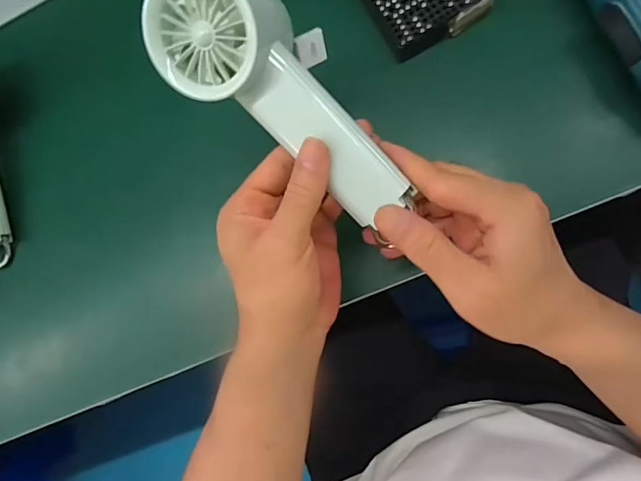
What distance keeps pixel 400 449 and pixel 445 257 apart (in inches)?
10.39

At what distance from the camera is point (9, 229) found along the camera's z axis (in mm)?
443

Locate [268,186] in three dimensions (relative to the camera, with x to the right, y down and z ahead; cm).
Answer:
(-3.1, -3.3, 27.3)

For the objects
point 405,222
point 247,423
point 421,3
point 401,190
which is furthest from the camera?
point 421,3

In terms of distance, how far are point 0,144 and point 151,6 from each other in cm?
31.2

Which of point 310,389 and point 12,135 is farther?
point 12,135

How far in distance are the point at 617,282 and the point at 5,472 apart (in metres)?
1.36

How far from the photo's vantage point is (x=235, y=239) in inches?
10.04

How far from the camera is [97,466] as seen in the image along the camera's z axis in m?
1.25

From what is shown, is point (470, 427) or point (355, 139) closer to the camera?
point (355, 139)

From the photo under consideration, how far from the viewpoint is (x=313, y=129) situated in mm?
248

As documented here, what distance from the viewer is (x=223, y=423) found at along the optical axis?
0.948ft

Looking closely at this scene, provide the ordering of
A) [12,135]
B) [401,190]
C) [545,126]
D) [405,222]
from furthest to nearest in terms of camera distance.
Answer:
[12,135], [545,126], [401,190], [405,222]

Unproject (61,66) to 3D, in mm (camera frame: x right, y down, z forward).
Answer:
(-264, -177, 464)

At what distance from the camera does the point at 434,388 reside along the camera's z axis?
48.8 cm

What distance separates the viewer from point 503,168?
17.94 inches

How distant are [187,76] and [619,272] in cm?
51.1

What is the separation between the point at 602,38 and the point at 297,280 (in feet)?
1.01

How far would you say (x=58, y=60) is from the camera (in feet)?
1.52

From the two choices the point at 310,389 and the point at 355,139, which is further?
the point at 310,389

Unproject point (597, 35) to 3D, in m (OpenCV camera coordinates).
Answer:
(0.218, -0.160, 0.331)

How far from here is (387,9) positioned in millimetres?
367

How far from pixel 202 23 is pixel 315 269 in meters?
0.14
